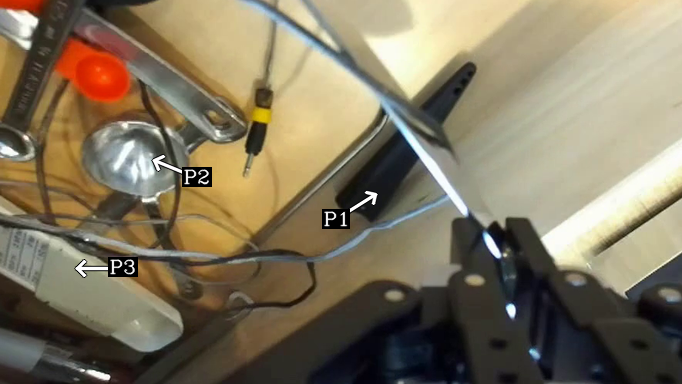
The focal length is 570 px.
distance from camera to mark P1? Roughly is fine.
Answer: 27 cm
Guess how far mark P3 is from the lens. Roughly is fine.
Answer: 28 cm
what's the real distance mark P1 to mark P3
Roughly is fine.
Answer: 14 cm
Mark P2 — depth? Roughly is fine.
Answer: 25 cm
